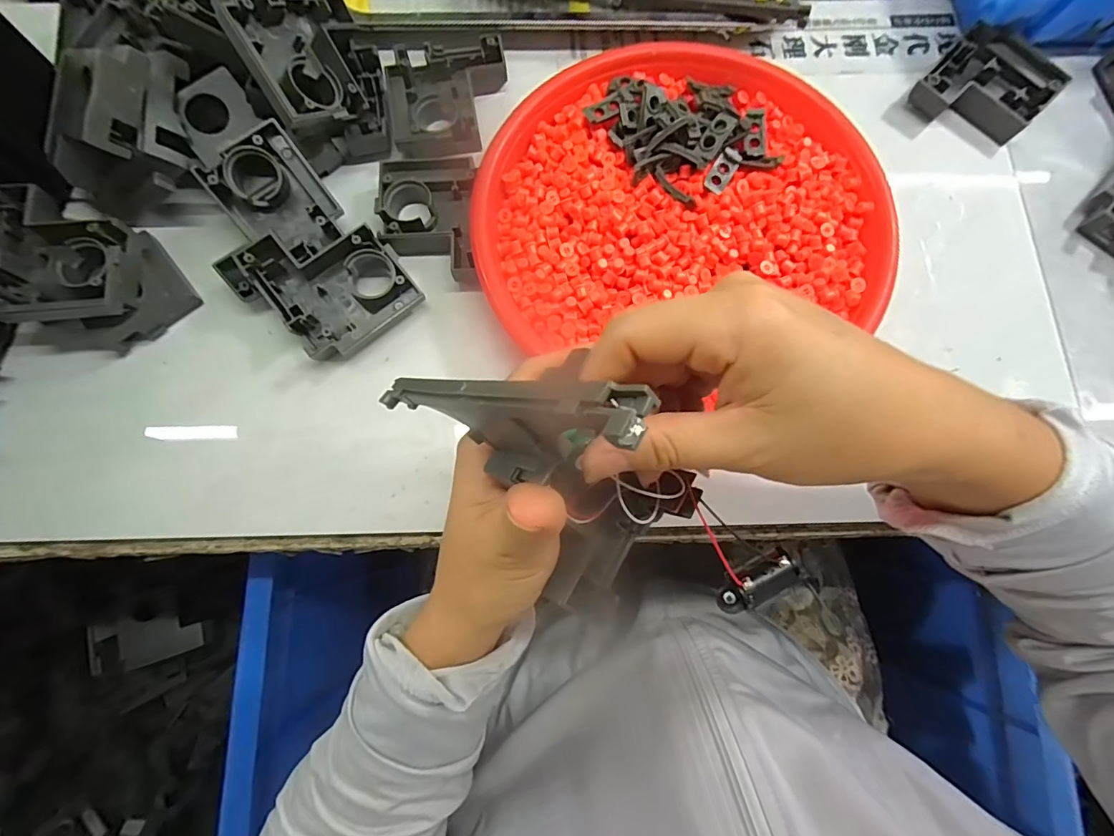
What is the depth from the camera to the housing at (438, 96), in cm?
33.1
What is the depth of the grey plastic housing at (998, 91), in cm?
34.0
